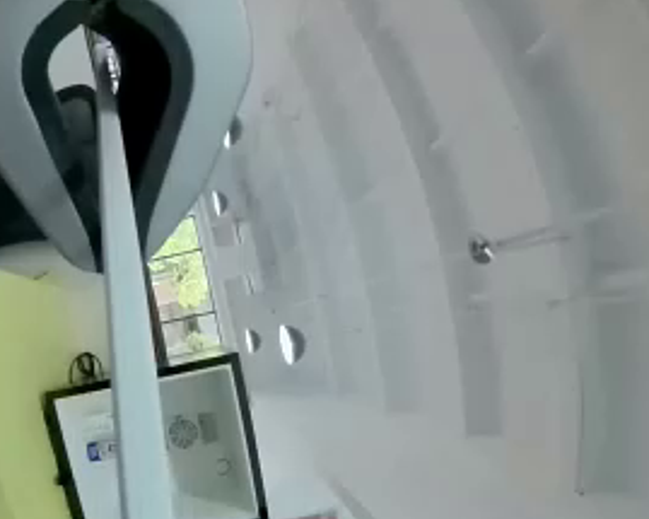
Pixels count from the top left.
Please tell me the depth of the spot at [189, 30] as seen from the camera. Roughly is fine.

Approximately 10cm

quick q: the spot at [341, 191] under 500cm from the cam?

Yes

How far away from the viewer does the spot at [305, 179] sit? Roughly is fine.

Approximately 286cm

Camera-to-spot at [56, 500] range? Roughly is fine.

Approximately 53cm

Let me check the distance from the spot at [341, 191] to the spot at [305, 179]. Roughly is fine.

Approximately 29cm

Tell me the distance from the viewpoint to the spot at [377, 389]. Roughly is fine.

Approximately 284cm

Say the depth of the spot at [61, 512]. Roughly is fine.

Approximately 53cm

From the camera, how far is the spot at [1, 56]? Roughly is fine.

Approximately 7cm

